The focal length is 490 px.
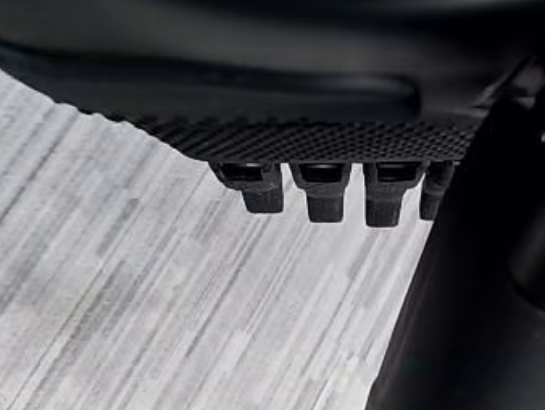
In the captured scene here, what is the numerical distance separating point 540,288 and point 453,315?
1.5cm

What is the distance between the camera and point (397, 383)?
8.4 centimetres

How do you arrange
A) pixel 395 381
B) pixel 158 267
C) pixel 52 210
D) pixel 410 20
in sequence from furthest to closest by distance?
pixel 158 267, pixel 52 210, pixel 395 381, pixel 410 20

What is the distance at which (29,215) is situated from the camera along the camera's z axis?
0.57 metres

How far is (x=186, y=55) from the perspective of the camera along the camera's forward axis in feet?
0.22

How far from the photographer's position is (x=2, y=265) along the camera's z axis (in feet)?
1.86

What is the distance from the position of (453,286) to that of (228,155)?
0.200 feet

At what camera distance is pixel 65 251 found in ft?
1.97

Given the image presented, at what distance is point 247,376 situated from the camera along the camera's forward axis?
81.3 cm

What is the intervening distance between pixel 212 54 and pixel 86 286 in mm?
605

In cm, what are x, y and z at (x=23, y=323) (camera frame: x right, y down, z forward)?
(-26.6, 13.3, 58.6)

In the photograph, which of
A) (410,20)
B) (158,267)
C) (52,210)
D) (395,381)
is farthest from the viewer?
(158,267)

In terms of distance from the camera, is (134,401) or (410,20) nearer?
(410,20)

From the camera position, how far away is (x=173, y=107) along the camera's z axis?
0.08m

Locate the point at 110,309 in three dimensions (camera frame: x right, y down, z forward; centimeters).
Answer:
(-19.5, 13.1, 64.3)

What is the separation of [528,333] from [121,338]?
0.66m

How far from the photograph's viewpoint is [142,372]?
26.90 inches

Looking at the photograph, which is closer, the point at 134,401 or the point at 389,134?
the point at 389,134

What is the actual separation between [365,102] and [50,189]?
569 millimetres

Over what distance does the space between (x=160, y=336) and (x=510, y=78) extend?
0.69 m

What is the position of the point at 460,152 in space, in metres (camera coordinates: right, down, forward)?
(0.037, -0.010, 0.094)

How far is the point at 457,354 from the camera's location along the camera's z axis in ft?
0.23
